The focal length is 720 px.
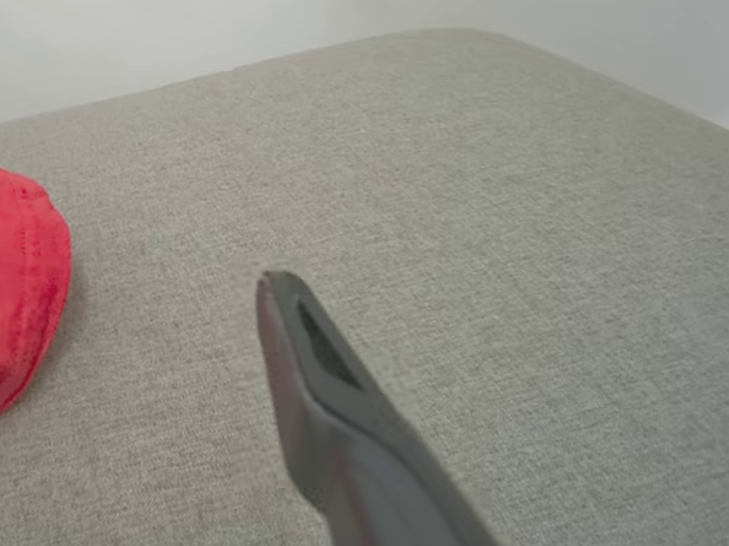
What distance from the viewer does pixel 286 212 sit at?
1.013 ft

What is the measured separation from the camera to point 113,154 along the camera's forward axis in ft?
1.17

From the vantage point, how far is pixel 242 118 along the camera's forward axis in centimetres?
39.6

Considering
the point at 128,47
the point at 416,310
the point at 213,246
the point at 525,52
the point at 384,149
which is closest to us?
the point at 416,310

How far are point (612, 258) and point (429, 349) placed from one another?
0.275ft

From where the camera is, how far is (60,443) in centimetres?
20.3

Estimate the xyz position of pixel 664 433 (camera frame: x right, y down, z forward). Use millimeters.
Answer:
(80, 45, 225)

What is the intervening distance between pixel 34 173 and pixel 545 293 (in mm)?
245

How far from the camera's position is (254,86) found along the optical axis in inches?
17.62

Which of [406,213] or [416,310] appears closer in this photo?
[416,310]

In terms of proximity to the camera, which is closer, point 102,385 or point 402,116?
point 102,385

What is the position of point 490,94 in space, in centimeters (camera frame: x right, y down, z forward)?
(6.5, -9.6, 41.7)

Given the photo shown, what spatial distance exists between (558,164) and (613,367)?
129 mm

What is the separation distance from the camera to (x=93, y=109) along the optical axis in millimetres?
424

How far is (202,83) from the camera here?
461mm

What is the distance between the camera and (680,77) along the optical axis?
2.833 ft

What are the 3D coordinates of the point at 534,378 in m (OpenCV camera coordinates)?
(0.049, 0.032, 0.239)

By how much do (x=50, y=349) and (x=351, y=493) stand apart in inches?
7.39

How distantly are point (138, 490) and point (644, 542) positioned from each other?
0.425ft

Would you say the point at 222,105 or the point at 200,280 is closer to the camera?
the point at 200,280

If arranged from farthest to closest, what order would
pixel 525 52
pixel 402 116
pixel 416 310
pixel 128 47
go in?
1. pixel 128 47
2. pixel 525 52
3. pixel 402 116
4. pixel 416 310

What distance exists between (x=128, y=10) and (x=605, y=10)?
46.9cm

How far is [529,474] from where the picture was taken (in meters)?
0.21
